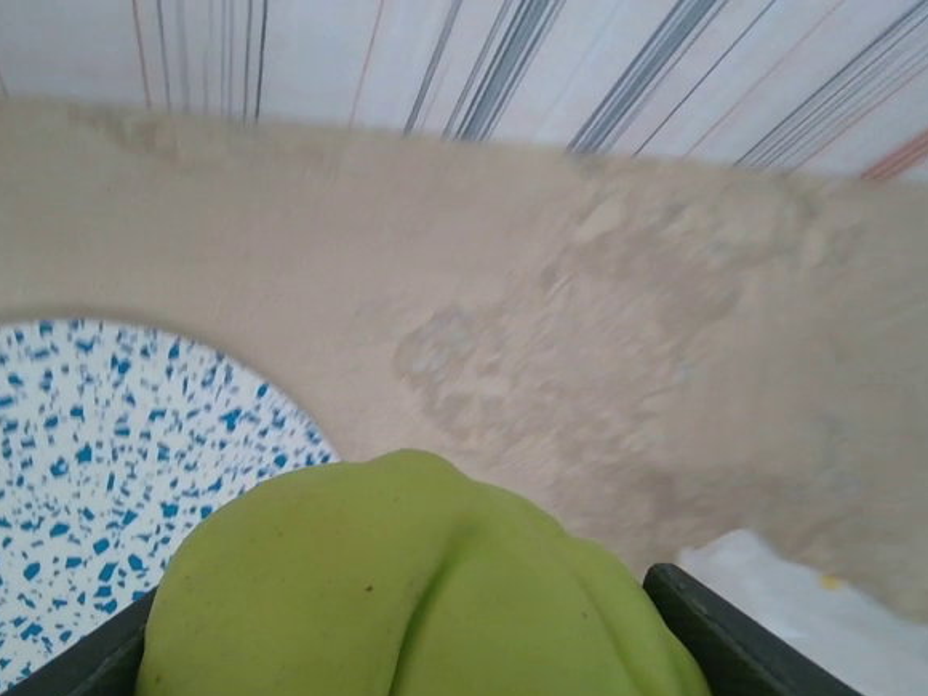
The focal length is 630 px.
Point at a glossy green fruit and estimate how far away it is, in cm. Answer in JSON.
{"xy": [426, 624], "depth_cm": 6.7}
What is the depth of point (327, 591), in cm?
6.7
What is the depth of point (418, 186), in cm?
36.0
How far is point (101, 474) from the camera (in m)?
0.26
